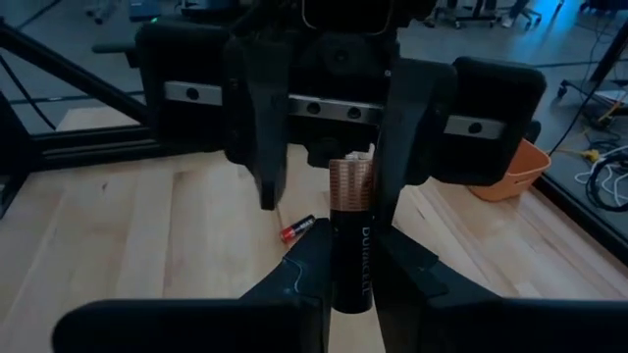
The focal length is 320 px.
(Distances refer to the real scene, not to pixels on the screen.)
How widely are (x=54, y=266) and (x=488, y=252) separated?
1.618 ft

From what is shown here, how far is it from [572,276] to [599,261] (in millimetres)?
51

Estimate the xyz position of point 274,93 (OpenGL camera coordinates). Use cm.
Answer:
(-1.7, 3.3, -12.5)

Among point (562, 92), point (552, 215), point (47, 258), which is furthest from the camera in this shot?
point (562, 92)

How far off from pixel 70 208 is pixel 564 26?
5.605m

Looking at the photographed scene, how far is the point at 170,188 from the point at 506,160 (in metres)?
0.413

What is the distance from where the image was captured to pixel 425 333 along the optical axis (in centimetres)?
5.8

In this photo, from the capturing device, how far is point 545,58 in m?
3.300

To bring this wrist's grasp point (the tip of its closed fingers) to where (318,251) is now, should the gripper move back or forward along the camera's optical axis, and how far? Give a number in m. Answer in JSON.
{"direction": "back", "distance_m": 0.031}

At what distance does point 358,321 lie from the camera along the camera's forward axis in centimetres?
31.3

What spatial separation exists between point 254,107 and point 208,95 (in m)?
0.044

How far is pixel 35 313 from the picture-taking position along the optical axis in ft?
0.995

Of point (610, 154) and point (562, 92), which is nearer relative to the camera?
point (610, 154)

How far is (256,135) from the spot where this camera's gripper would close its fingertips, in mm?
46

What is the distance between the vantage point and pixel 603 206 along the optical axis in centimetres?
164.4

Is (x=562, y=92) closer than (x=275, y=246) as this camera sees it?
No

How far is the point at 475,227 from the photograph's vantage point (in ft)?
1.358

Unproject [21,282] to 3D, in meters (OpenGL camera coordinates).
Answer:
(-0.305, -0.107, -0.326)

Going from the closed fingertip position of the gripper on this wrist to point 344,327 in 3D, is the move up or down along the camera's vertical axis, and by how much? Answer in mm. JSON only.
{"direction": "down", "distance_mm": 125}

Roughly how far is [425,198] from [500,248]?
112mm

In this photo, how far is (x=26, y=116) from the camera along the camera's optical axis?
18.13 inches

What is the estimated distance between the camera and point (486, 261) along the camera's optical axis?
37.4cm

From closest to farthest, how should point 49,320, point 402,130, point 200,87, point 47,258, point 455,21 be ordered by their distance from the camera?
point 402,130
point 200,87
point 49,320
point 47,258
point 455,21

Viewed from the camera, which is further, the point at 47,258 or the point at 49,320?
the point at 47,258

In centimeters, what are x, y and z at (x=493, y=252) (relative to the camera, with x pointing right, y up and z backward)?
(21.4, -9.0, -38.5)

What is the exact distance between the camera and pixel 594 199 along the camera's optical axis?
1.684 metres

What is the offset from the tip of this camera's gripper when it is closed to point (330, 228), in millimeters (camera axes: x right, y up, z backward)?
(-7, 4, 14)
